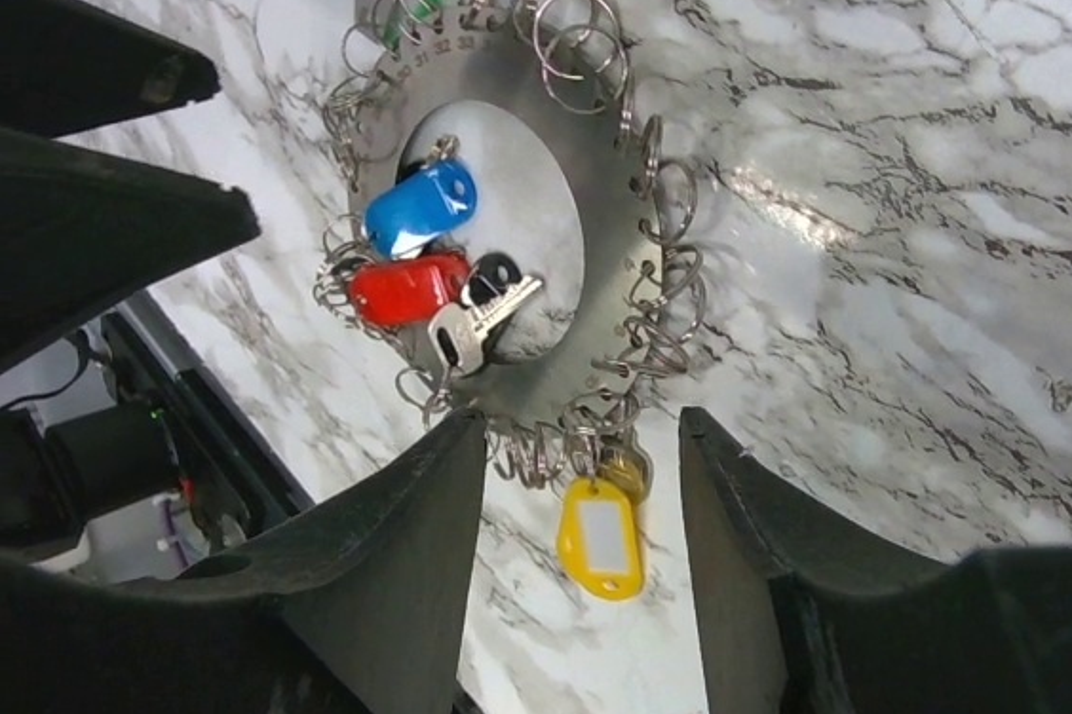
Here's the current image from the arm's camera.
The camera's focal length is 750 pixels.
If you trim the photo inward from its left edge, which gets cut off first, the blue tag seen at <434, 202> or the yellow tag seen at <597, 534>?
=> the blue tag
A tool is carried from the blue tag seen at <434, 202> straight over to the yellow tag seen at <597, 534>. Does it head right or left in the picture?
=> right
